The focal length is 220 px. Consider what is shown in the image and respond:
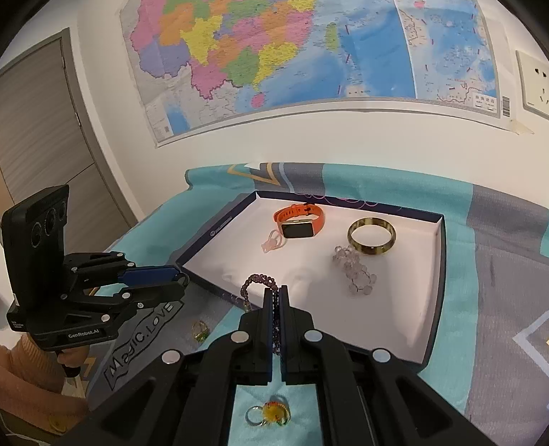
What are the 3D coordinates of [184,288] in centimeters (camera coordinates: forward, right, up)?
(16.7, -7.6, -5.4)

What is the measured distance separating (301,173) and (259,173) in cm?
10.1

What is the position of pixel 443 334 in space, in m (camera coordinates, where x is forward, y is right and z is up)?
(0.132, 0.151, -0.095)

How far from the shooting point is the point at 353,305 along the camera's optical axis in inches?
7.44

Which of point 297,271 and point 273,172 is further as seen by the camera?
point 273,172

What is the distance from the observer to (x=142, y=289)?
144 millimetres

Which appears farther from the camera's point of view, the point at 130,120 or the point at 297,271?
the point at 130,120

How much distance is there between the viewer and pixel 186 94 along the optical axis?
460mm

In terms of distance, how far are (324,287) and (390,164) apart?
225 millimetres

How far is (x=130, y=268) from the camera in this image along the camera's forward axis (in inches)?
6.63

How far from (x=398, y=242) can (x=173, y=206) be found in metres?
0.50

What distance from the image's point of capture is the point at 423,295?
171 mm

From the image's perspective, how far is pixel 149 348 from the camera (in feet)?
0.64

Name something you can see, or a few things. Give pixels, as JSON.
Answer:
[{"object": "purple beaded bracelet", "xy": [254, 280]}]

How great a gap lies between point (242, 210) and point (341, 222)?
161 mm

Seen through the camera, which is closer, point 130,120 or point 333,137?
point 333,137

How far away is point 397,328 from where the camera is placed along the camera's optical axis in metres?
0.15

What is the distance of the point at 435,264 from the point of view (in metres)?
0.19
